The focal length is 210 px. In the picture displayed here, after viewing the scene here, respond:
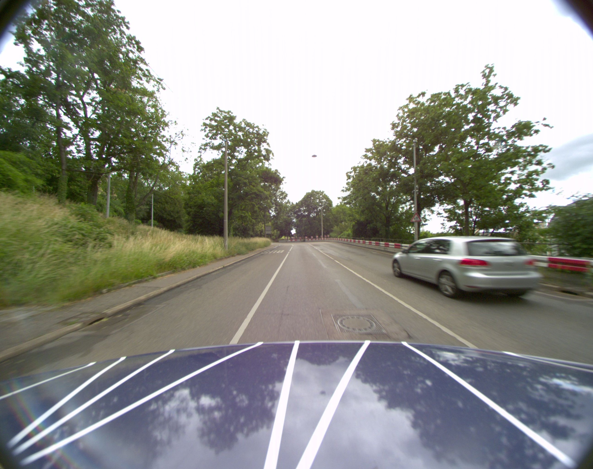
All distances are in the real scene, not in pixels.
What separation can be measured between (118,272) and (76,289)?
3.64ft

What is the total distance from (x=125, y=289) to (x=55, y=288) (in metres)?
1.65

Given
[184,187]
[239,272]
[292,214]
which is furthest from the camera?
[292,214]

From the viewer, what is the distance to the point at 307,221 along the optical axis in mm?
66069

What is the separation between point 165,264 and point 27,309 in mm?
3828

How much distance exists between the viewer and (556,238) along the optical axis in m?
6.85

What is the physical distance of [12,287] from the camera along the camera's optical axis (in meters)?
5.16

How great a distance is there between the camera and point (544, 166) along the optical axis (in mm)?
12290

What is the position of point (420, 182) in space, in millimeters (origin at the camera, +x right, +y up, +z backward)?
(10562, 4700, -17924)

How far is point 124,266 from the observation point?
698 cm

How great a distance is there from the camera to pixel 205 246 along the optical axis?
584 inches

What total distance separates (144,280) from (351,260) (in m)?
11.7

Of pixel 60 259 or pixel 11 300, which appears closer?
pixel 11 300

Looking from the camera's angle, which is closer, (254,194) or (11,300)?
(11,300)

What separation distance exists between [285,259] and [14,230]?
12181 millimetres

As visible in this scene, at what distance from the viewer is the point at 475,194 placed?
11968 millimetres

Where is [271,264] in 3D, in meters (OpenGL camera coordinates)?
(-1.60, -1.73, -12.95)

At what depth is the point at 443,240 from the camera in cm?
1651

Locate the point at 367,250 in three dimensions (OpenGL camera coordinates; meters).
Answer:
(7.12, -1.38, -21.33)

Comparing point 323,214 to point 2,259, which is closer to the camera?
point 2,259

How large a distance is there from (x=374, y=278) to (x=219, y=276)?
683 centimetres

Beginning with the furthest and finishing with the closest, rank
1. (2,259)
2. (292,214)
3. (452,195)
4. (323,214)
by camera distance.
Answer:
(292,214) > (323,214) > (452,195) > (2,259)

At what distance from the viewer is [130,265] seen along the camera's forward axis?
759 cm
